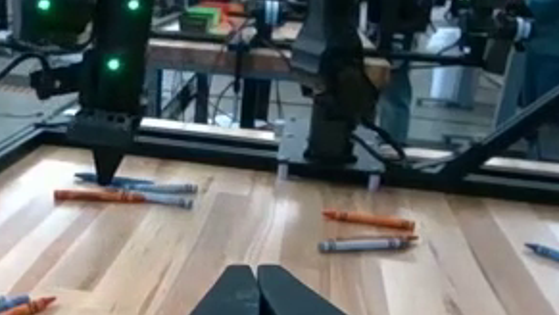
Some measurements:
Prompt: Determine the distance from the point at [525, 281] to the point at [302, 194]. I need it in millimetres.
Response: Around 246 millimetres.

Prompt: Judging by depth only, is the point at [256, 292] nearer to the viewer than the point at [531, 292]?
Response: yes

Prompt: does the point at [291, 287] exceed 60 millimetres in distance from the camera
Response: yes

